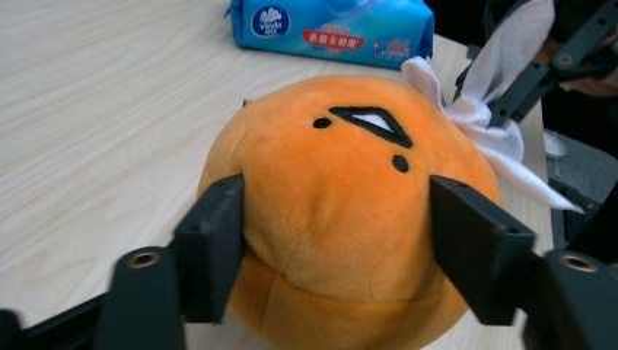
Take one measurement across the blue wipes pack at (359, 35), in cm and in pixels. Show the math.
True size ≈ 19.9 cm
Edges: (233, 35), (433, 35)
Apparent size = 433 - 233 = 200 px
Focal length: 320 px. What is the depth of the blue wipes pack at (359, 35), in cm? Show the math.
Depth = focal length × true size / apparent size = 320 × 19.9 / 200 = 31.8 cm
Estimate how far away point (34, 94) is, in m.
0.225
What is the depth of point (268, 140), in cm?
9.5
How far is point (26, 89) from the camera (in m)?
0.227
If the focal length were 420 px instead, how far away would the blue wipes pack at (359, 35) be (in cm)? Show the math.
Depth = focal length × true size / apparent size = 420 × 19.9 / 200 = 41.8 cm
